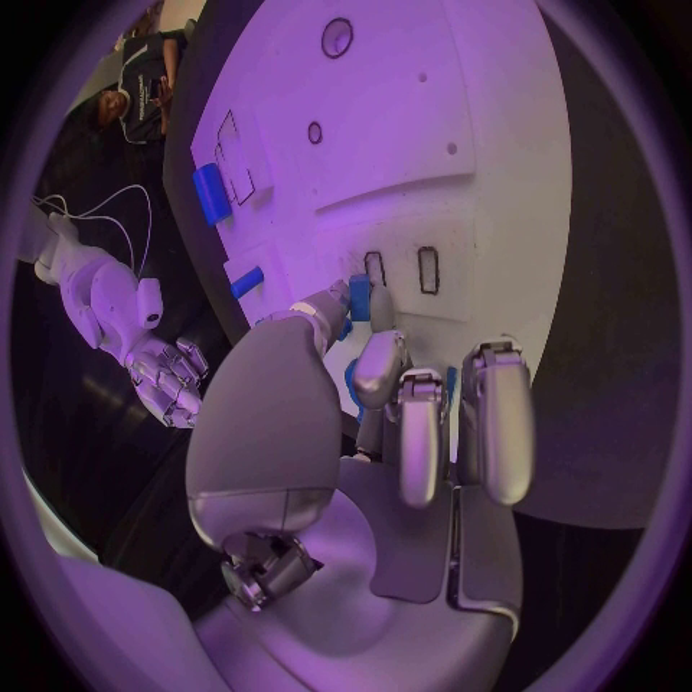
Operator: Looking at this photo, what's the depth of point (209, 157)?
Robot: 0.170 meters
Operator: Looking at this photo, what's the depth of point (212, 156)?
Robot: 0.166 meters
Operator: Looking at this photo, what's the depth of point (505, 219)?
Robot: 0.074 meters
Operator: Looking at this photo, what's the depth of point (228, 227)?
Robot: 0.227 meters
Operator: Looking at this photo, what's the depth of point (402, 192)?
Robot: 0.099 meters
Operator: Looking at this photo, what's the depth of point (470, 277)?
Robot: 0.098 meters
